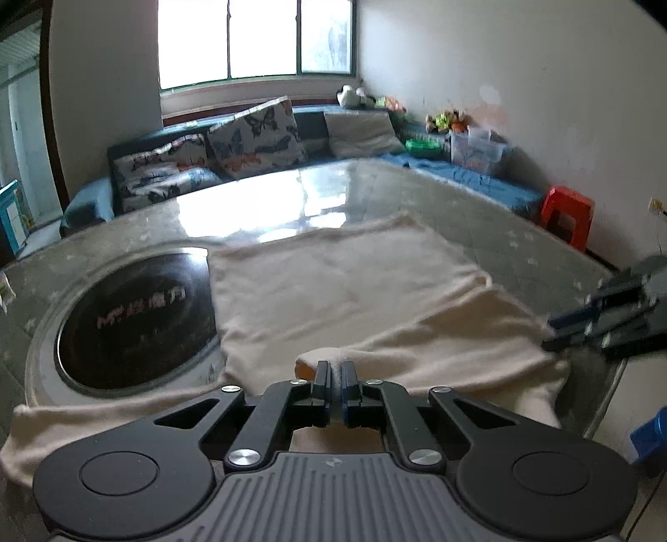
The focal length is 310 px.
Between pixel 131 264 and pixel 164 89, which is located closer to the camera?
pixel 131 264

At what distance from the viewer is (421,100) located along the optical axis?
223.1 cm

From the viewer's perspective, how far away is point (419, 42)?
192.7cm

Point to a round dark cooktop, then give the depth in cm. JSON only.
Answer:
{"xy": [134, 317], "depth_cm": 27.5}

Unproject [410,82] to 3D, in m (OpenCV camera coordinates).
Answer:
(0.656, -1.870, 2.228)

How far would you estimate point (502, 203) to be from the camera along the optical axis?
1.399 meters

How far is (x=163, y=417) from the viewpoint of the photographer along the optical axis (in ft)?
0.246

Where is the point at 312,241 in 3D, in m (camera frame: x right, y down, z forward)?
(-0.029, -0.064, 0.374)

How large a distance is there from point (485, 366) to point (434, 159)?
2.176 meters

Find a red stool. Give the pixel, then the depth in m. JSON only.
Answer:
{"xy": [567, 217], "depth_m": 1.397}

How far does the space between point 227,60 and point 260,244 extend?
108.80 inches

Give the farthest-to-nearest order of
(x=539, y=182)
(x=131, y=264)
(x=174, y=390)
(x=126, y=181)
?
(x=539, y=182), (x=126, y=181), (x=131, y=264), (x=174, y=390)

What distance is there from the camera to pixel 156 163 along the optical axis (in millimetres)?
1478

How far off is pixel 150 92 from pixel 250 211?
1814mm

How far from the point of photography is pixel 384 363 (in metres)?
0.205

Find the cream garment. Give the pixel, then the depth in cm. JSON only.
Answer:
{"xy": [346, 288], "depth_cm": 30.1}

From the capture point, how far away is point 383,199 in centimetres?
51.1

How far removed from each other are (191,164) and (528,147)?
2.189m

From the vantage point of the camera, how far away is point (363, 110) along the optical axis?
2.202 metres

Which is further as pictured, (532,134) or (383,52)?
(383,52)
